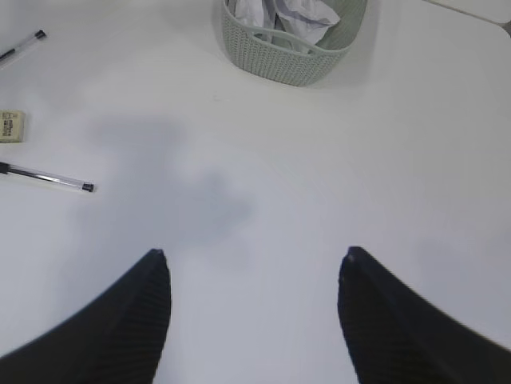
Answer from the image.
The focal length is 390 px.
How far should you strafe to line up with the pen located at (44,178)? Reply in plain English. Measured left/right from the fingertips, the pen located at (44,178) sits 20.6 cm left.
how far ahead along the gripper direction is the pen located at (44,178)
Reply in plain English. Only counting the approach direction, the pen located at (44,178) is forward of the fingertip plane by 26.8 cm.
